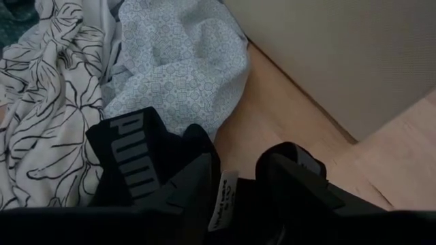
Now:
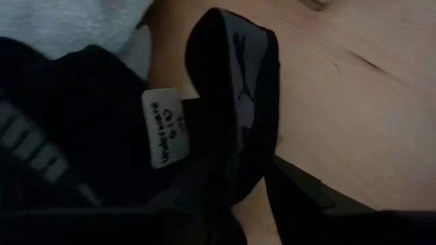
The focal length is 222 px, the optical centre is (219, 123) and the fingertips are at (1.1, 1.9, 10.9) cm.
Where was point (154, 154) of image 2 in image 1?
[212, 219]
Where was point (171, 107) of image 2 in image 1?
[231, 184]
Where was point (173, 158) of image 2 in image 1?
[220, 225]
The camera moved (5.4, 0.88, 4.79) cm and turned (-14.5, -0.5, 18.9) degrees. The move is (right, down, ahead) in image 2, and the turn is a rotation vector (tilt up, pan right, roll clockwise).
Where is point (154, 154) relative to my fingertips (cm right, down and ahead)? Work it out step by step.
Match in image 1: (212, 219)
Lens distortion: small
Without the rotation = (212, 219) rotated by (14.5, 0.5, -18.9) degrees = (235, 156)
Shift in x = 235 − 154 = 81 px
Pixels from centre = 235 − 219 = 16 px
Depth = (focal length × move right − pixels from centre × move ahead) / shift = (222 × 5.4 − 16 × 4.79) / 81 = (1198.8 − 76.64) / 81 = 1122.16 / 81 = 13.9 cm
Right of the camera = (x − centre x) × depth / focal length = (154 − 219) × 13.9 / 222 = -4.1 cm
Down from the camera = (y − centre y) × depth / focal length = (154 − 123) × 13.9 / 222 = 1.9 cm
From the fingertips = (right, down, depth) − fingertips = (-4.1, 1.9, 13.9) − (1.1, 1.9, 10.9) = (-5.2, 0.0, 3.0) cm
Between the fingers? no
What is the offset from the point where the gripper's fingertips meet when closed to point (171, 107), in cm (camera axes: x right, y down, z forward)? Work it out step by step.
Match in image 1: (231, 184)
Lens distortion: small
Without the rotation = (231, 184) rotated by (14.5, 0.5, -18.9) degrees = (242, 120)
Shift in x = 242 − 171 = 71 px
Pixels from centre = 242 − 219 = 23 px
Depth = (focal length × move right − pixels from centre × move ahead) / shift = (222 × 5.4 − 23 × 4.79) / 71 = (1198.8 − 110.17) / 71 = 1088.63 / 71 = 15.3 cm
Right of the camera = (x − centre x) × depth / focal length = (171 − 219) × 15.3 / 222 = -3.3 cm
Down from the camera = (y − centre y) × depth / focal length = (107 − 123) × 15.3 / 222 = -1.1 cm
From the fingertips = (right, down, depth) − fingertips = (-3.3, -1.1, 15.3) − (1.1, 1.9, 10.9) = (-4.4, -3.0, 4.4) cm
Between the fingers? no
